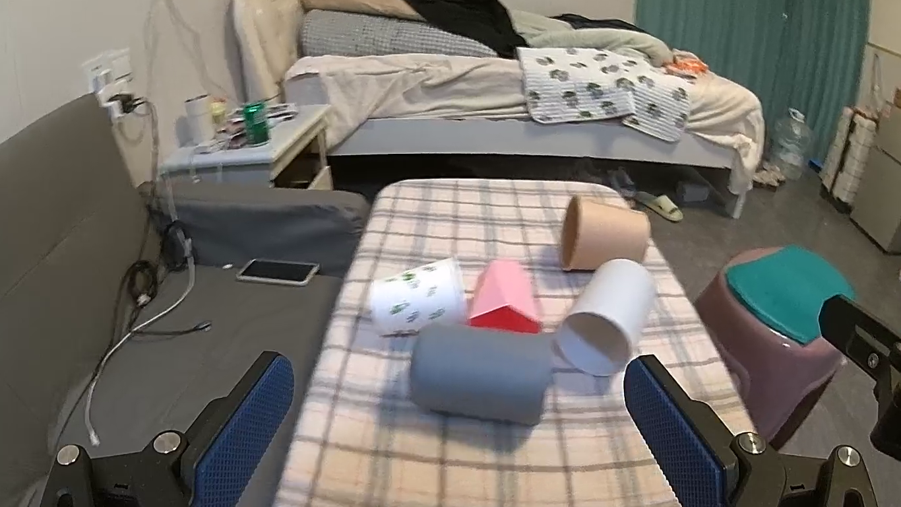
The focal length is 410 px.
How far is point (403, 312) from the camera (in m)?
0.350
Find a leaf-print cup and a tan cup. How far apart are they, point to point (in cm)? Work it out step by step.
Leaf-print cup: pixel (426, 294), depth ≈ 35.0 cm
Tan cup: pixel (598, 232), depth ≈ 41.9 cm
Difference across the image ≈ 18.7 cm
Depth difference = 41.9 - 35.0 = 6.9 cm
Total distance = √(difference across the image² + depth difference²) = √(18.7² + 6.9²) = 19.9 cm
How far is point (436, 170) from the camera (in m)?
1.605
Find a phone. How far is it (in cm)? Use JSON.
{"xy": [258, 270], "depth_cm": 76.7}
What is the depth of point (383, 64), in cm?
136.1
